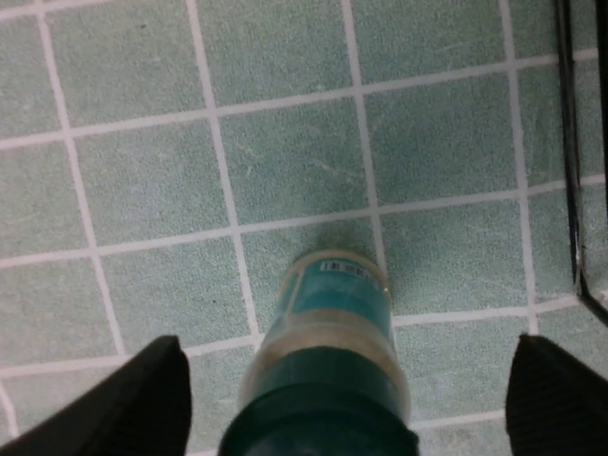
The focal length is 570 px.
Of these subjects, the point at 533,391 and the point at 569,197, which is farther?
the point at 569,197

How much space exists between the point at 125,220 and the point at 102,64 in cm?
5.2

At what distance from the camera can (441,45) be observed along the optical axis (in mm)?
182

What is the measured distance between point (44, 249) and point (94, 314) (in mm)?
28

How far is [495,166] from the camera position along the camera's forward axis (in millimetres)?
187

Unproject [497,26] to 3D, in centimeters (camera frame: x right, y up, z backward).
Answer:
(6.1, 6.4, -18.0)

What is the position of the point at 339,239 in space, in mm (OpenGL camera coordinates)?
(12, -4, -196)

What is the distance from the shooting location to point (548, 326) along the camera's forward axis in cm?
19.6

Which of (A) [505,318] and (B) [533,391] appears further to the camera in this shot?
(A) [505,318]

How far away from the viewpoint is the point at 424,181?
19.0 cm

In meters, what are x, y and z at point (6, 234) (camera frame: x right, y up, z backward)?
(-0.103, -0.002, -0.207)

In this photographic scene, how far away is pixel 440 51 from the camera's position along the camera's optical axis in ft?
0.599

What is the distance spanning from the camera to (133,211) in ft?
0.660

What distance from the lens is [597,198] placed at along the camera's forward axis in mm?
186

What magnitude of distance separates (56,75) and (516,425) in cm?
17.4

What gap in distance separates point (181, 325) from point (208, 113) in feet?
0.246

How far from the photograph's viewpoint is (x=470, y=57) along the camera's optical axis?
0.182 metres

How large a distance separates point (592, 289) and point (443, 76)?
3.50 inches

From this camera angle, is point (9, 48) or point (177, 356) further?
point (9, 48)

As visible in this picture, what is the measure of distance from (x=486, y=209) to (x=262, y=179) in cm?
7.6

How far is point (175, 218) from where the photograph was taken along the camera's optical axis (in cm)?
20.0
